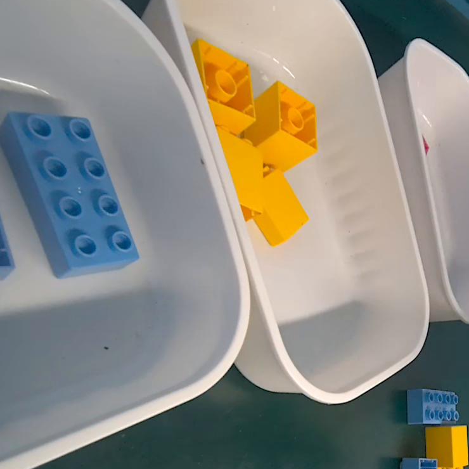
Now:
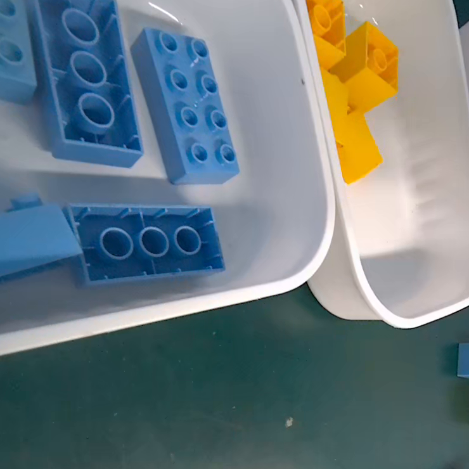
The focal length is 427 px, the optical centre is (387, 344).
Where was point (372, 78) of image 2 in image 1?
[288, 140]
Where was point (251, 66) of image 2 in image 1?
[145, 143]
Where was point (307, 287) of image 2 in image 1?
[232, 364]
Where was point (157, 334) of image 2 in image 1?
hidden
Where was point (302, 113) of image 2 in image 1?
[203, 193]
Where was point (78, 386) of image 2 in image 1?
out of view
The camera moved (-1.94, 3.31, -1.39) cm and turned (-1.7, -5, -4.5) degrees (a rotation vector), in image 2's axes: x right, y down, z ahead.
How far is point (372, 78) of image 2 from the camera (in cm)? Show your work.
In image 1: (288, 140)
Lens distortion: small, but non-square pixels can throw off triangulation
Depth by eye: about 28.4 cm
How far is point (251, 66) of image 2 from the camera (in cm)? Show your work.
In image 1: (145, 143)
Lens distortion: small, but non-square pixels can throw off triangulation
Depth by eye: about 23.1 cm
